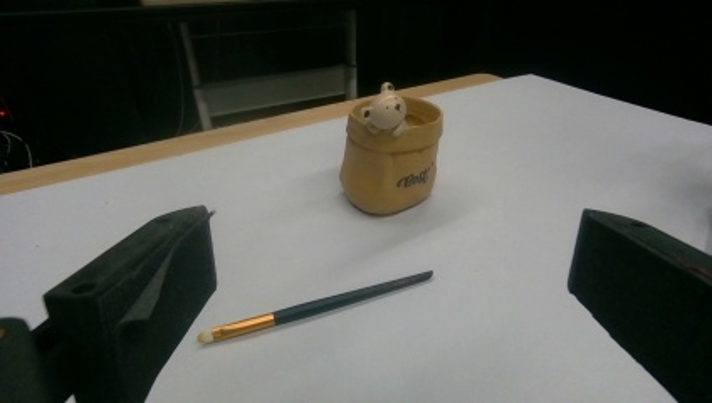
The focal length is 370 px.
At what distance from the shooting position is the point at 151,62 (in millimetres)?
1531

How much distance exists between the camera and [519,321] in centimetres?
22.3

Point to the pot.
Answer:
(390, 158)

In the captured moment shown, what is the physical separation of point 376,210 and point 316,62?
1666 millimetres

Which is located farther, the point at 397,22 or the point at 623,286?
the point at 397,22

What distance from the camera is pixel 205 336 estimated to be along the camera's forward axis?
20.8 cm

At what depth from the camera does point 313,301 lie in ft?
0.75

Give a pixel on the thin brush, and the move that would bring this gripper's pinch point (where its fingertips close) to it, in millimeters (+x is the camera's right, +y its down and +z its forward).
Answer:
(314, 308), offset (-36, 58, 111)

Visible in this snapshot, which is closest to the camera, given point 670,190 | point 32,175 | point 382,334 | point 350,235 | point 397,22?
point 382,334

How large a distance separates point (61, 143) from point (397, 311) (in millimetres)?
1830

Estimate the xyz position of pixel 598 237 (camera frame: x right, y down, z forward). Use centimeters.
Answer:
(5.5, 0.8, 8.3)

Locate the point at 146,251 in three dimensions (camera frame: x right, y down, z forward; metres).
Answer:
(-0.039, 0.009, 0.067)

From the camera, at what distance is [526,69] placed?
1402 mm

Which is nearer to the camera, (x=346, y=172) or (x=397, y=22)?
(x=346, y=172)

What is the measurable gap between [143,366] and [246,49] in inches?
69.80

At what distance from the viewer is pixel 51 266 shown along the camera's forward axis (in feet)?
0.84

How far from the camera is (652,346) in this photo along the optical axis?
0.07m

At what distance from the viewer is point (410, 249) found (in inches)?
10.85

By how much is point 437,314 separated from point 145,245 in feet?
0.63
